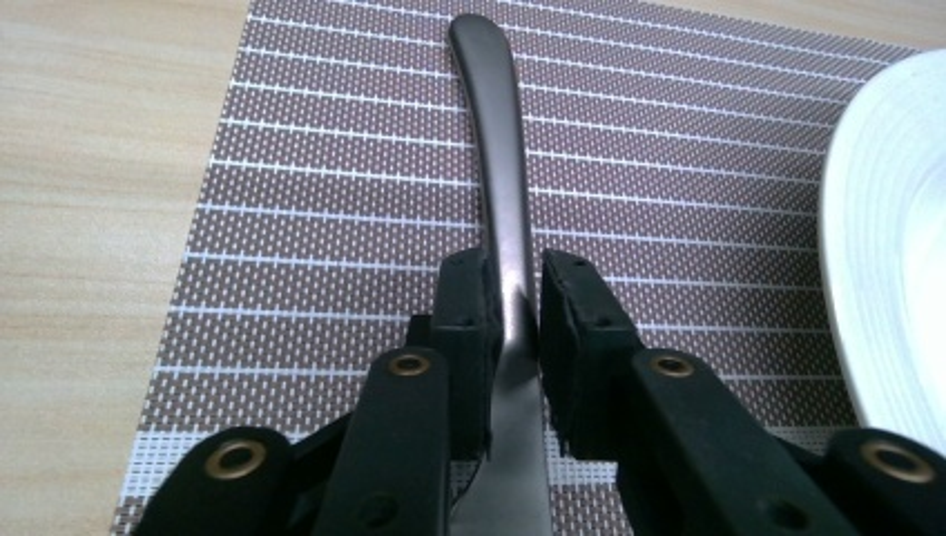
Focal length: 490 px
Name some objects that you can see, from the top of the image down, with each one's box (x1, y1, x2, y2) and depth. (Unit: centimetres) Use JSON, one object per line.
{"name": "brown woven placemat", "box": [114, 0, 915, 534], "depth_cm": 15.0}
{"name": "white plate", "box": [819, 51, 946, 456], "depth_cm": 11.1}

